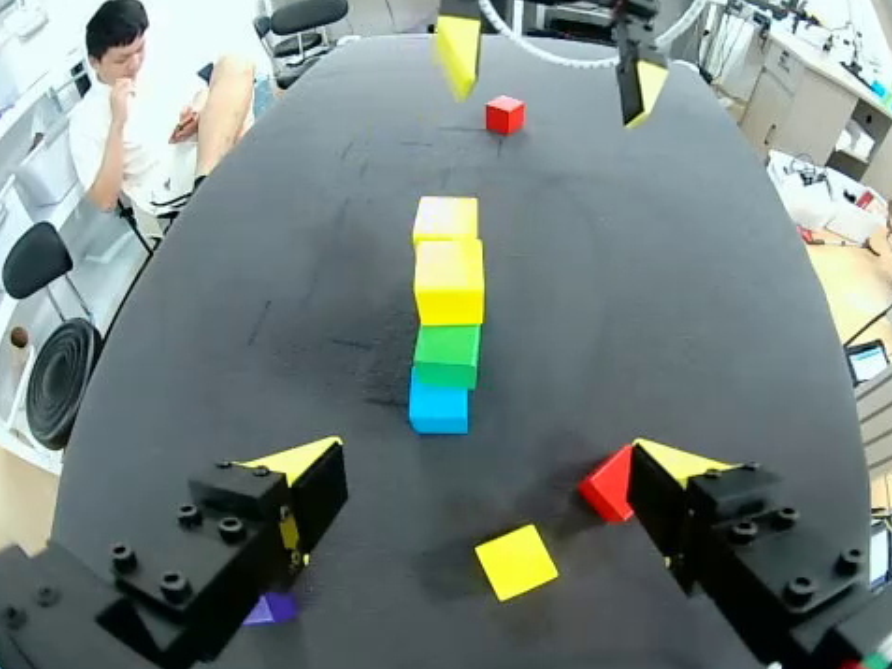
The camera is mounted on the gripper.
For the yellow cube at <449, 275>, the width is 0.031m.
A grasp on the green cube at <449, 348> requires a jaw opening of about 0.030m.
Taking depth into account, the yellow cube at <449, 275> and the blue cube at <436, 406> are 0.072m apart.
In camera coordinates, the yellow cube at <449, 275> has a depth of 0.175m.
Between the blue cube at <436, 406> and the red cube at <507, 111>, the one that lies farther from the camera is the red cube.
